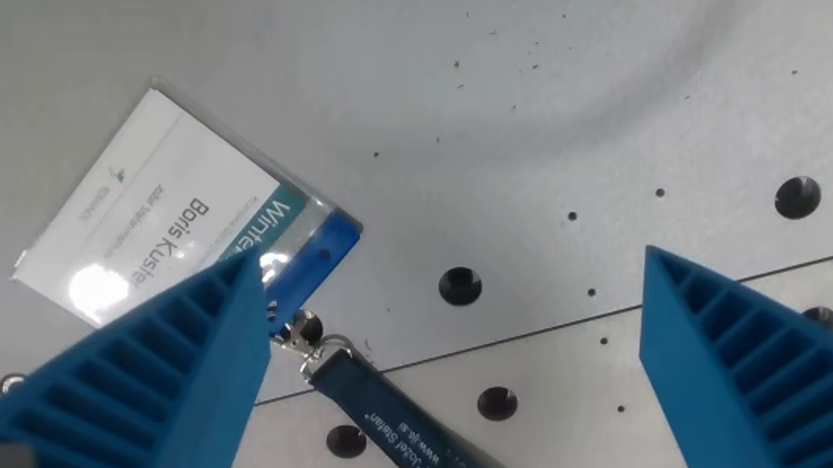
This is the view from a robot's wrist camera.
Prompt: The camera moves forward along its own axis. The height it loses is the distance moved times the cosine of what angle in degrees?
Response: About 24 degrees.

